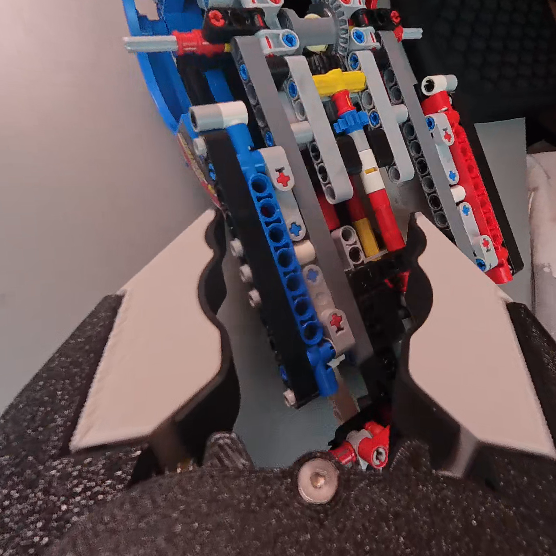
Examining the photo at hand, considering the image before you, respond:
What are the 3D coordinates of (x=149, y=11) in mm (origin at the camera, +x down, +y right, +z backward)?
(-116, -55, -154)

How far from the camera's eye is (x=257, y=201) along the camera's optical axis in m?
0.116

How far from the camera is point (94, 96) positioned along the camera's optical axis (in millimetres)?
165

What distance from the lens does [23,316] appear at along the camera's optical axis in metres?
0.149

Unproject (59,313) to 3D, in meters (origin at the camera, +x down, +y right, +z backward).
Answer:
(0.013, -0.083, -0.152)

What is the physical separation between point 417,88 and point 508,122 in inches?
7.03

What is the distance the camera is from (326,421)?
0.184 metres

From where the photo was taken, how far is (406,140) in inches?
5.59

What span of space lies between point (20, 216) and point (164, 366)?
0.376 feet

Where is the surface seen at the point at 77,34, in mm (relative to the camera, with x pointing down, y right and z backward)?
(-110, -89, -165)

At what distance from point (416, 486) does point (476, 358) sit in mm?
33

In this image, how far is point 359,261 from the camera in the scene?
0.435 feet

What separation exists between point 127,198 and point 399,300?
125mm

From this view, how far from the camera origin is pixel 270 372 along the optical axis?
17.7 centimetres

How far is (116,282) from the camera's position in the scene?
160 mm

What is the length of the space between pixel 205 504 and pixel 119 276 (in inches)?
4.94

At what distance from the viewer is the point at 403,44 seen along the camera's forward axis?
231 millimetres
